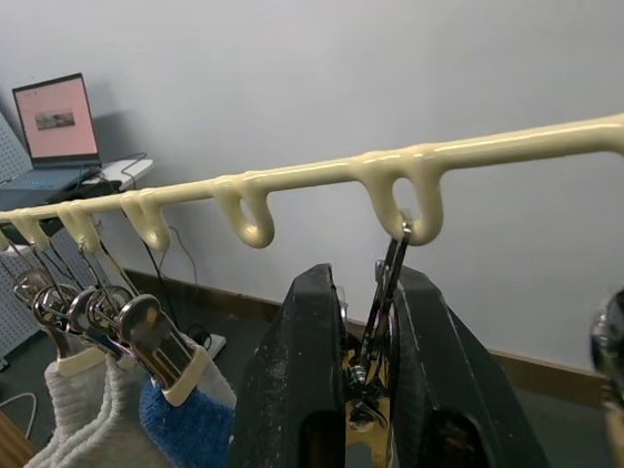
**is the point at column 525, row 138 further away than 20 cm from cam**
no

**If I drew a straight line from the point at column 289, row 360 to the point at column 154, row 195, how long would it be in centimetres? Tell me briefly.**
Straight line: 5.6 cm.

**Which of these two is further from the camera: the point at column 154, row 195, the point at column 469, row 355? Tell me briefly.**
the point at column 154, row 195

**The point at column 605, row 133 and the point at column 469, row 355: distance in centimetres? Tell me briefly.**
Roughly 3.8 cm.

